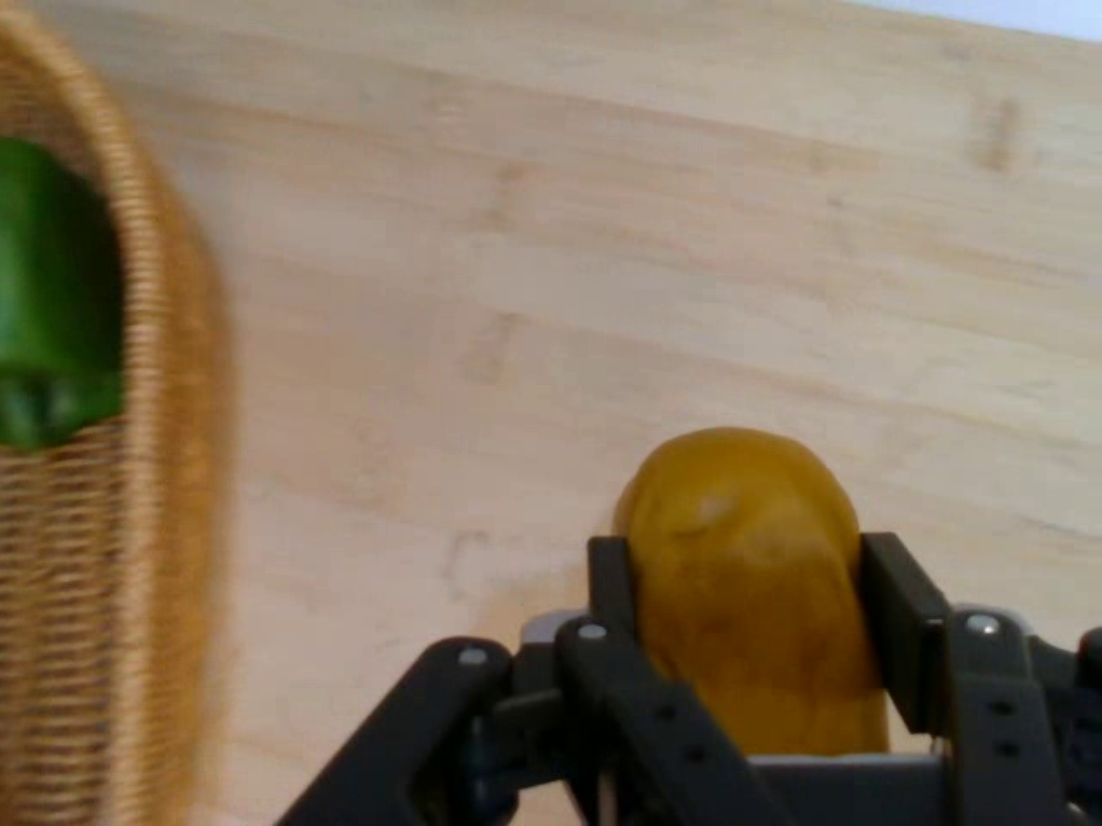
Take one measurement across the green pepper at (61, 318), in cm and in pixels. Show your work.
Actual size ≈ 8.4 cm
Edge pixels: (61, 164), (61, 443)
Size in pixels = 443 - 164 = 279 px
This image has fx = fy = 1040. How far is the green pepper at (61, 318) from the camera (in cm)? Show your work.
Distance = focal length * actual size / size in pixels = 1040 * 8.4 / 279 = 31.3 cm
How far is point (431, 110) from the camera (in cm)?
34.8
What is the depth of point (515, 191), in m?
0.34
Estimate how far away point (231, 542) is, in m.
0.33
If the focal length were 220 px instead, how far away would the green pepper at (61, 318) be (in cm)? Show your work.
Distance = focal length * actual size / size in pixels = 220 * 8.4 / 279 = 6.6 cm
